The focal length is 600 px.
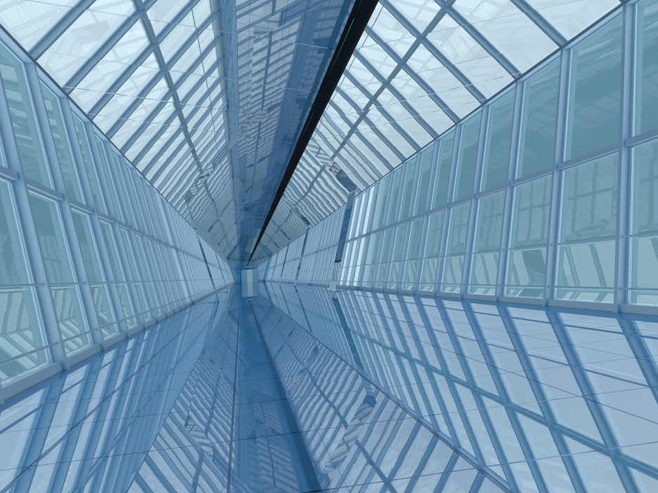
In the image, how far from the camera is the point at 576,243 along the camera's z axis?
3601 cm

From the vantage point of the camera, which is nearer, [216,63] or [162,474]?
[162,474]

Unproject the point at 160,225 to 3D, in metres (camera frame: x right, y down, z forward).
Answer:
(-6.32, -0.82, 23.28)

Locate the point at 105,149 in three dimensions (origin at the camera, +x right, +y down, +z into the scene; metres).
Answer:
(-5.74, -2.43, 15.36)

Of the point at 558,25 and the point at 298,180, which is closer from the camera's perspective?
the point at 558,25

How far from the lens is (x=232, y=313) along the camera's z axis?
16291 millimetres

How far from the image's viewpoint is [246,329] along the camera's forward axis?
11.0 m

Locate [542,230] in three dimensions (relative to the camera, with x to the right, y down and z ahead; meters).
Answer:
(11.93, -0.93, 34.58)

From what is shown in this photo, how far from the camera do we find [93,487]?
10.1ft

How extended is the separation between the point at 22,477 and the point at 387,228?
20573 millimetres

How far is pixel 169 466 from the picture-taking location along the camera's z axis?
129 inches

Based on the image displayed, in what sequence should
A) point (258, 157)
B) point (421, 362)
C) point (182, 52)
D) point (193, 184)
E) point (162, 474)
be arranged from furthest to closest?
1. point (193, 184)
2. point (258, 157)
3. point (182, 52)
4. point (421, 362)
5. point (162, 474)

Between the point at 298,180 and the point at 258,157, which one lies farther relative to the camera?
the point at 298,180

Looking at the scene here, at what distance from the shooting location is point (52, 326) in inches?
294

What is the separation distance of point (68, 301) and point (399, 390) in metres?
18.5

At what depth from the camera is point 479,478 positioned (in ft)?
8.89

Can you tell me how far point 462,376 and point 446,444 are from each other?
1723 millimetres

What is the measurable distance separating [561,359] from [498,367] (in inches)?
21.2

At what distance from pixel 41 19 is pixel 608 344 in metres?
7.60

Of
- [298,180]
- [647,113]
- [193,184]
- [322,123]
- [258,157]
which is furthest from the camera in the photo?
[647,113]

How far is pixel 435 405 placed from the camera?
4.04m

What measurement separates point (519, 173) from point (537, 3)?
28805 millimetres

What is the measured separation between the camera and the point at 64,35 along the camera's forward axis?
8064mm
